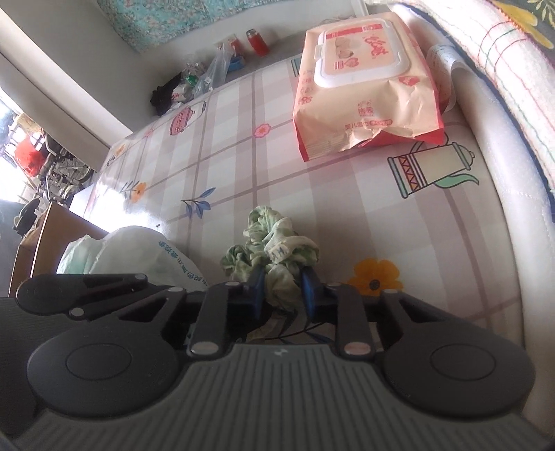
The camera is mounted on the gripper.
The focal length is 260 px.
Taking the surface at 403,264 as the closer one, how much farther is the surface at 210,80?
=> 1.22 m
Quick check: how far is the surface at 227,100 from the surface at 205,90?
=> 1.21 m
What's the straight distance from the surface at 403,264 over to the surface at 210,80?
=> 1.56 m
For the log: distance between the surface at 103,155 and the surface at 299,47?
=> 1.52 m
